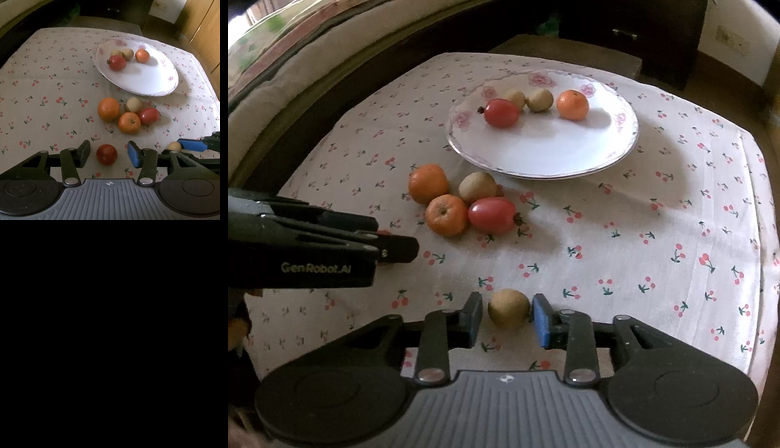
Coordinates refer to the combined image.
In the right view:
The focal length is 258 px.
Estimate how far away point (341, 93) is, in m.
0.303
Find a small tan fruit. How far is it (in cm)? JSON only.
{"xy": [508, 307], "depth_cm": 13.6}
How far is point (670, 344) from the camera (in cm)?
6.3
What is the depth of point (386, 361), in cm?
6.1
